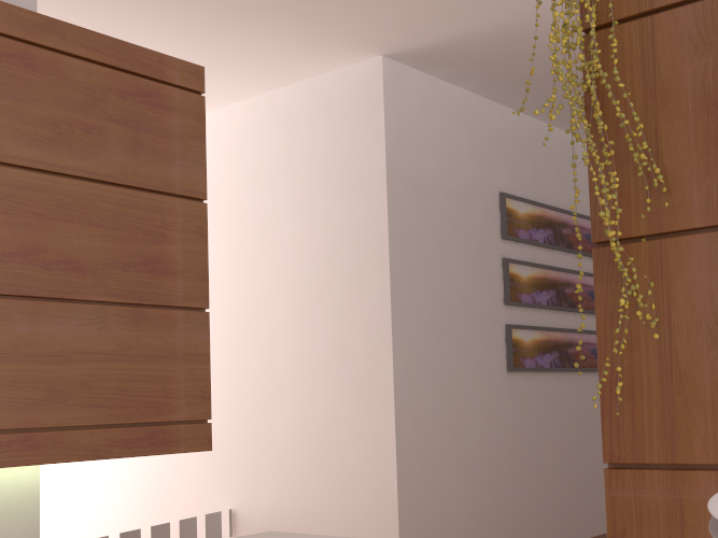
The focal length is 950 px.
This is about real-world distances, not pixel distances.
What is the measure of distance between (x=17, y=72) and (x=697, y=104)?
1.77 meters

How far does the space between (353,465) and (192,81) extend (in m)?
2.01

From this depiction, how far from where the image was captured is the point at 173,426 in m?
2.81

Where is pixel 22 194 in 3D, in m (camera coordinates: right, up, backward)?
(-0.87, 0.19, -2.54)

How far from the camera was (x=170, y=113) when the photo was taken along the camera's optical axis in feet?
9.68

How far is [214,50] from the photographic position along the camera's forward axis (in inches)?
169

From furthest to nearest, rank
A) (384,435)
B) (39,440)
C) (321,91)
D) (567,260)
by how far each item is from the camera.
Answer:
(567,260) → (321,91) → (384,435) → (39,440)

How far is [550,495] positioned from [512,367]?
2.57 ft

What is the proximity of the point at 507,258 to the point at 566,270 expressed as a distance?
0.65 m

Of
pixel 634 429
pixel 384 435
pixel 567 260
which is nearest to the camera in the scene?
pixel 634 429

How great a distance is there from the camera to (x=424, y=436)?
432 cm

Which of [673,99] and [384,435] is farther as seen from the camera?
[384,435]

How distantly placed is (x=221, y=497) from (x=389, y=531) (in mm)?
1106

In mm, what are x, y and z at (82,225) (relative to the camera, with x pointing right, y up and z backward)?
(-753, 117, -2666)

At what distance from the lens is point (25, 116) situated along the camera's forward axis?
8.46 ft

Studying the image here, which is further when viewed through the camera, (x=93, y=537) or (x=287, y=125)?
(x=93, y=537)

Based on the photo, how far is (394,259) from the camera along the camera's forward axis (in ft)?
14.1

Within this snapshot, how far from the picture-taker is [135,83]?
113 inches

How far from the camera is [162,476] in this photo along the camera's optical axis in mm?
5184

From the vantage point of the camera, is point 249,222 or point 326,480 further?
point 249,222

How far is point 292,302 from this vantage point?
4.64 metres

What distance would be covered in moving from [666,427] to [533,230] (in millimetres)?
3715

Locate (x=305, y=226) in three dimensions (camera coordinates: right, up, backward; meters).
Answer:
(-0.26, 0.20, -4.63)
